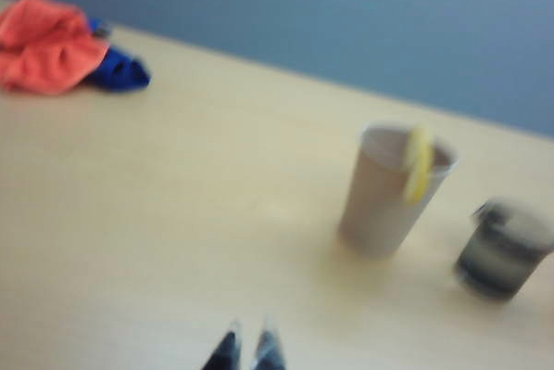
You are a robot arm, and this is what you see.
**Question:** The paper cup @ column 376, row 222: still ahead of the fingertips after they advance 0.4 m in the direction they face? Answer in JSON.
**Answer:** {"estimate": false}

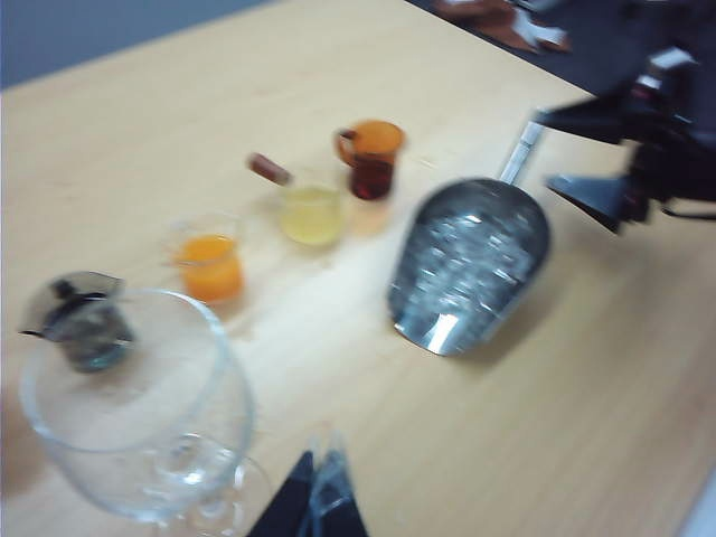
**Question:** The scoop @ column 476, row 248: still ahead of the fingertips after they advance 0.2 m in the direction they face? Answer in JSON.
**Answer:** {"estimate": true}

